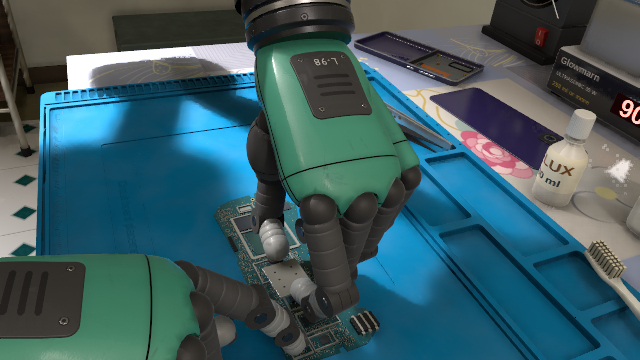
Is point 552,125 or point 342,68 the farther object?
point 552,125

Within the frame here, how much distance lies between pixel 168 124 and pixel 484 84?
0.370 metres

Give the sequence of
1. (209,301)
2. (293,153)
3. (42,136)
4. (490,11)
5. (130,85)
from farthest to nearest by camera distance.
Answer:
(490,11), (130,85), (42,136), (293,153), (209,301)

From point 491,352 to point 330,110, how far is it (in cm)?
16.8

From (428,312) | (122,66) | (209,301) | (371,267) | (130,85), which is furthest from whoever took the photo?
(122,66)

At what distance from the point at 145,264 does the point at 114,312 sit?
0.028 meters

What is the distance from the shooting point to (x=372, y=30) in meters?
1.422

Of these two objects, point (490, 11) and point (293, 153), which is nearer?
point (293, 153)

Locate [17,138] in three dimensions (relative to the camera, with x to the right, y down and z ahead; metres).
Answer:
(-1.014, -0.139, 1.683)

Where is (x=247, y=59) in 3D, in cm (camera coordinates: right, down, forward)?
(-8.8, -14.6, 61.0)

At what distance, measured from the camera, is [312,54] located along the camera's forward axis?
0.254m

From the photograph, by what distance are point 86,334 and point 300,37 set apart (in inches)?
6.57

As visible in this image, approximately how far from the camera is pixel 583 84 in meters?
0.547

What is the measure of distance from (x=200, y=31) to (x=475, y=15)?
3.888 ft

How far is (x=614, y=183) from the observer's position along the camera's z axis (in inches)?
17.60

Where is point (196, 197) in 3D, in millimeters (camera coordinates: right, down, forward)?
(-94, 13, 382)

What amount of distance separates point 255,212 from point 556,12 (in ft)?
1.737

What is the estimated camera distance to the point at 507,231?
0.377 metres

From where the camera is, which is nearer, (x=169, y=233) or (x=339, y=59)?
(x=339, y=59)

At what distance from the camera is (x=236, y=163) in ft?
1.388

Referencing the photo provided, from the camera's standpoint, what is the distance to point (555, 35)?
65.0 cm

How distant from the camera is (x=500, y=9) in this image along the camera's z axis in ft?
2.394

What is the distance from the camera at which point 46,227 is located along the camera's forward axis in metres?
0.339
